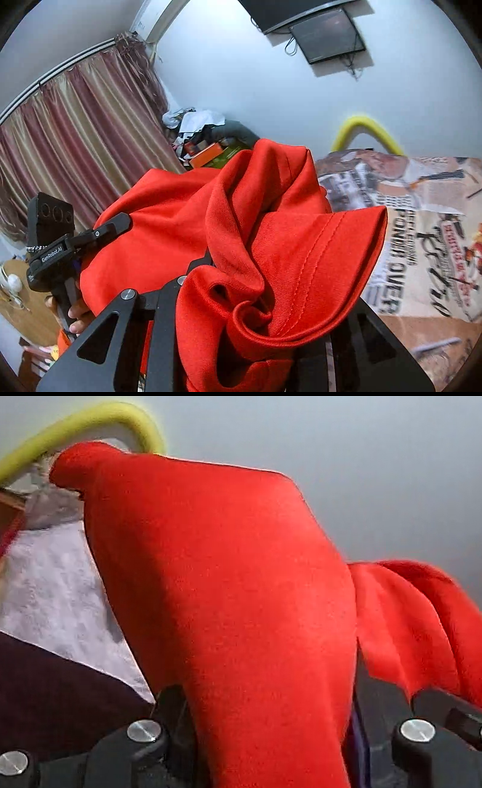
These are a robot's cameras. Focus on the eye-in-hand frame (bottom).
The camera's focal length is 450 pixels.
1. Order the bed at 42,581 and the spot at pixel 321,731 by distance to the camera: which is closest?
the spot at pixel 321,731
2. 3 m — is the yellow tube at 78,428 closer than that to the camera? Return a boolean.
true
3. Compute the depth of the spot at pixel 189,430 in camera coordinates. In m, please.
1.324 m
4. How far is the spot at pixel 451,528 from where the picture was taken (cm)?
175.0 cm
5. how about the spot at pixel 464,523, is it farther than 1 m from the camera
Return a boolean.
true
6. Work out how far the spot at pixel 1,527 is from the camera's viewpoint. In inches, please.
30.4 in
